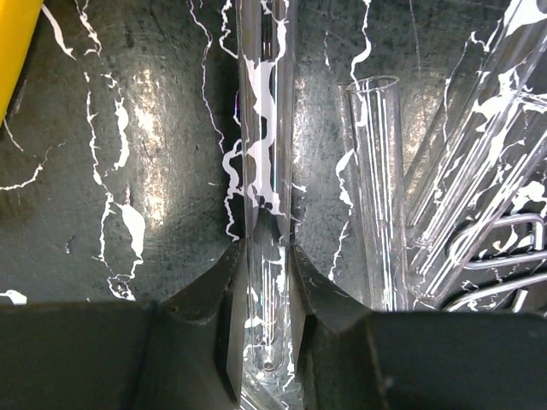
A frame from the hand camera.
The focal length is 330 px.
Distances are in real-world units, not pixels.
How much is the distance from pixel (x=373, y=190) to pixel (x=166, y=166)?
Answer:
~8.8 centimetres.
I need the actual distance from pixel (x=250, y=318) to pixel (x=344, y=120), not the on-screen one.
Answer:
~11.1 centimetres.
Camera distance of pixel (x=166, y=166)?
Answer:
~13.1 centimetres.
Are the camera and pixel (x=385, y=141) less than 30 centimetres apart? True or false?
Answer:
True.
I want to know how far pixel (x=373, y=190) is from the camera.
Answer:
~14.7 centimetres.
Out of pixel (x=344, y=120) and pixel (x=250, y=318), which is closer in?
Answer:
Pixel (x=344, y=120).
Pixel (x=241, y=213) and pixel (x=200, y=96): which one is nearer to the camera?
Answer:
Pixel (x=200, y=96).
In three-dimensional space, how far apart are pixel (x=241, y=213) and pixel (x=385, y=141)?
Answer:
~6.7 centimetres.
